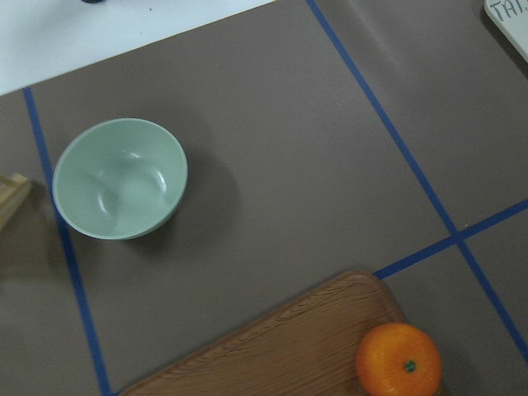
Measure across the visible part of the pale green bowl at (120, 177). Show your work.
Actual span ~ 13.8 cm
Edges: (54, 179), (187, 179)
Span in the image = 187 - 54 = 133 px
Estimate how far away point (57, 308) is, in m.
0.407
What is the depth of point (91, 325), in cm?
40.2
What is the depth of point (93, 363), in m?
0.389
